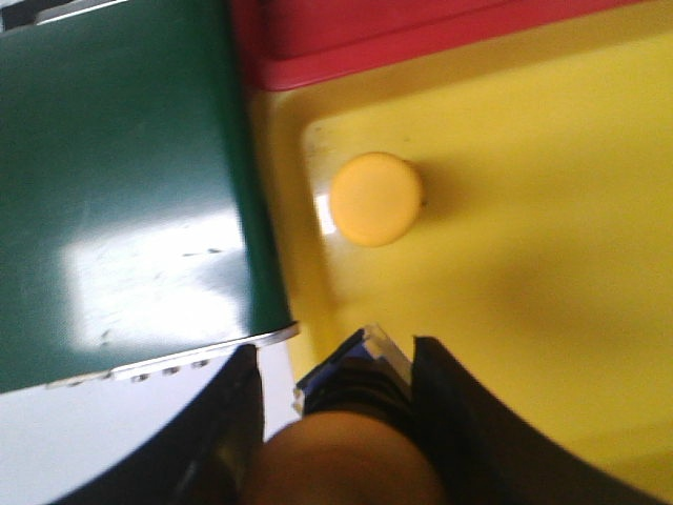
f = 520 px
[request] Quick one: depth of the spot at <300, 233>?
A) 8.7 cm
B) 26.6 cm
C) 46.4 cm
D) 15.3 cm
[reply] B)
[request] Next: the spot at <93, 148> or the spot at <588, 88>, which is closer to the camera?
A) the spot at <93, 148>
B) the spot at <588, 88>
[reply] A)
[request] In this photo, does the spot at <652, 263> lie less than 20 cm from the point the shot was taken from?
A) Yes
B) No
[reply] B)
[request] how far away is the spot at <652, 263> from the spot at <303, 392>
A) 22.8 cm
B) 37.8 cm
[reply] A)
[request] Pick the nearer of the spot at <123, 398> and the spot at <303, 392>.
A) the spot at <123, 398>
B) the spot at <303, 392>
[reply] B)
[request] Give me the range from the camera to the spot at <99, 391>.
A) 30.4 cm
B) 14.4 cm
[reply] A)
